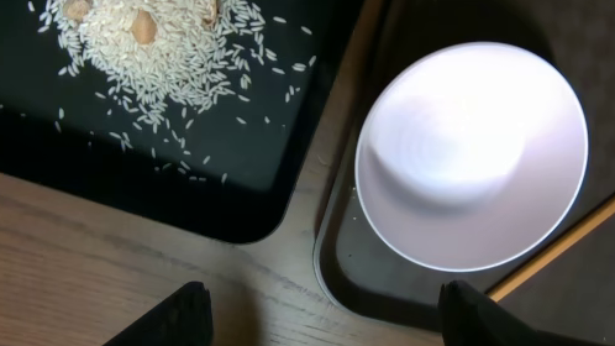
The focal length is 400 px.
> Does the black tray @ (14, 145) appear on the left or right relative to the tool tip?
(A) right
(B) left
(B)
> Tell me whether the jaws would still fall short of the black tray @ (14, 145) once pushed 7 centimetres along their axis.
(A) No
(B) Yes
(B)
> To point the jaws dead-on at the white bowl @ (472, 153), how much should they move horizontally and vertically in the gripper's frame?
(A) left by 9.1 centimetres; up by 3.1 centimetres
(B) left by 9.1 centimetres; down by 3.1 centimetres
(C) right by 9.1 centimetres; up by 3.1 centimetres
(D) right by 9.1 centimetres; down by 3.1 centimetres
(D)
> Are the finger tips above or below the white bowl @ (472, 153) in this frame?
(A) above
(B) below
(B)
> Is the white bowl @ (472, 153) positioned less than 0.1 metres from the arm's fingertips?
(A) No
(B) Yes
(A)
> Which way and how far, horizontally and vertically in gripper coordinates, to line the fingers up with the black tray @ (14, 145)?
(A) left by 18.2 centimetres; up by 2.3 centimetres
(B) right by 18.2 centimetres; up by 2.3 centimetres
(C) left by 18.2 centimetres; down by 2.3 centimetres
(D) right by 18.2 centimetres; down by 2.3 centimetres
(C)
